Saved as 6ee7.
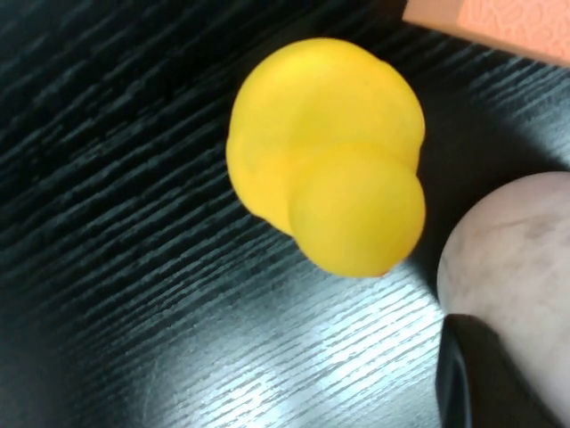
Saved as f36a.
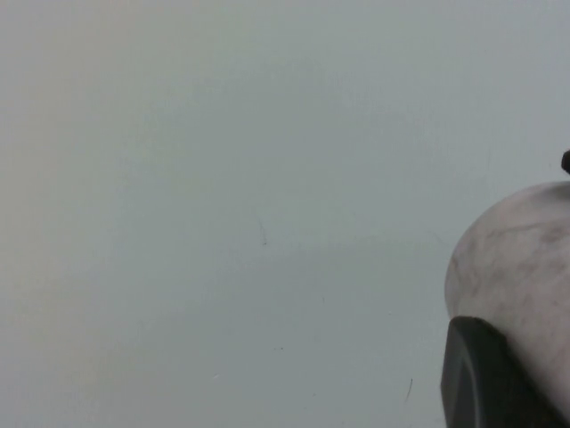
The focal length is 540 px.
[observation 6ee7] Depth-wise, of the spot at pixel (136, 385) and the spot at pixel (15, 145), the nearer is the spot at pixel (15, 145).
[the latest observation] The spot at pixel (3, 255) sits 31.9 centimeters from the camera.
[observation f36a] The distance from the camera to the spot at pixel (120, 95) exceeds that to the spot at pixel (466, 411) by 22.3 centimeters.
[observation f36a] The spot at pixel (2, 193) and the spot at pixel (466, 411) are 30.1 centimeters apart.
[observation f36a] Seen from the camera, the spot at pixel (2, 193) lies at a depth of 32.1 centimeters.
